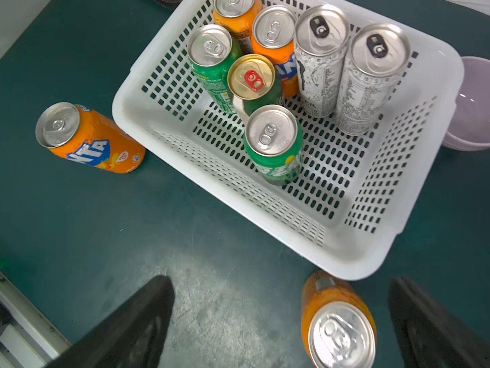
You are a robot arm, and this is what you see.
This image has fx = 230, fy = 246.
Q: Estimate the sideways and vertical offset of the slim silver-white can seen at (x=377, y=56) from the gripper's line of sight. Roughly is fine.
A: 9 cm right, 8 cm up
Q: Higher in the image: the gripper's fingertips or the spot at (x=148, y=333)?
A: the gripper's fingertips
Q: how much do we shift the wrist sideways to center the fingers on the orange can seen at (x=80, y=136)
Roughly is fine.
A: 23 cm left
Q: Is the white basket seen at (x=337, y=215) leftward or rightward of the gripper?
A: right
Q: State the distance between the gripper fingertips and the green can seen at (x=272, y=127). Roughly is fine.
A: roughly 16 cm
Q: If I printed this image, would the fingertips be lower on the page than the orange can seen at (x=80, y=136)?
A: yes
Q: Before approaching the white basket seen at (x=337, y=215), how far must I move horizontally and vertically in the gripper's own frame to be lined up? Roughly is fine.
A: 9 cm right, 12 cm down
